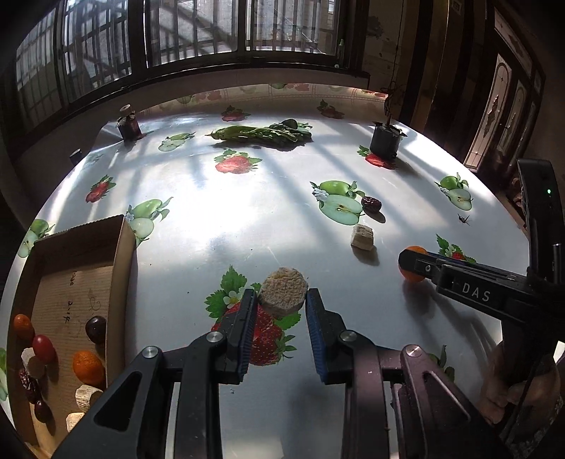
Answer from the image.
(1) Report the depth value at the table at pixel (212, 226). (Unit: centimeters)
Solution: It's about 23.5 centimeters away.
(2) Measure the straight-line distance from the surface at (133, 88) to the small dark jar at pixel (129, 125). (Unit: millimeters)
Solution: Close to 750 millimeters.
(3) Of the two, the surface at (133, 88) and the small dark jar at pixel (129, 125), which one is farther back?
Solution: Looks like the surface at (133, 88).
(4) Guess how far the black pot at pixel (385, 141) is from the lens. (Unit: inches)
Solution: 13.8 inches, roughly.
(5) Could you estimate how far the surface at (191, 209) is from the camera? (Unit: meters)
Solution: About 0.253 meters from the camera.
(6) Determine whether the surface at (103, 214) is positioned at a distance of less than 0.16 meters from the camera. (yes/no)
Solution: no
